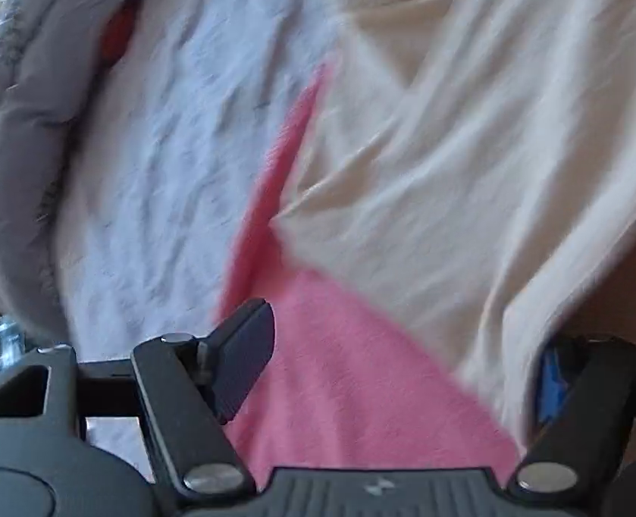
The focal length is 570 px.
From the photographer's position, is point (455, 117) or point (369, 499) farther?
point (455, 117)

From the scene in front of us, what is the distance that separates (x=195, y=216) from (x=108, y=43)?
396mm

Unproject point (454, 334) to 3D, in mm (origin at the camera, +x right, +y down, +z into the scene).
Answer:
(39, 23, 161)

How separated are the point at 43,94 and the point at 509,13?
620mm

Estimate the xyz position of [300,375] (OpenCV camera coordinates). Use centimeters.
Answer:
(-0.8, 4.8, 22.9)

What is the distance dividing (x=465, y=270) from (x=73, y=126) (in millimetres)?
657

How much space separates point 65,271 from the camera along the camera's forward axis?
60.2 cm

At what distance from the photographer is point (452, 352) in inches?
6.33

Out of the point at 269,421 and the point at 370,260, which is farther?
the point at 269,421

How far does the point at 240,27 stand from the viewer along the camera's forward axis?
36.2cm

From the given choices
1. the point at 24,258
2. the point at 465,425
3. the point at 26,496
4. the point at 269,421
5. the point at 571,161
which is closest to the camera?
the point at 26,496

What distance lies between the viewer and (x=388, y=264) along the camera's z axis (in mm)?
184

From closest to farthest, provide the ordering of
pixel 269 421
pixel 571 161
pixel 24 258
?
pixel 571 161
pixel 269 421
pixel 24 258

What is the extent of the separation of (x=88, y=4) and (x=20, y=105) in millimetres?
151

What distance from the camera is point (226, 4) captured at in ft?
1.302

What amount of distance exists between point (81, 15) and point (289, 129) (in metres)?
0.488

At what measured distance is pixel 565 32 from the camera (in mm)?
143

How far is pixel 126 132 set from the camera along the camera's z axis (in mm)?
524

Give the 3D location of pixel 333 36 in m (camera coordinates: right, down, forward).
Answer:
(0.007, -0.112, 0.269)

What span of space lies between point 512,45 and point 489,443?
0.123 meters

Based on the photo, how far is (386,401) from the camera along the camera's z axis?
0.190 meters

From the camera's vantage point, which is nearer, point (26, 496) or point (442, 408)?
point (26, 496)

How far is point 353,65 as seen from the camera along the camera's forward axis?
0.226 metres
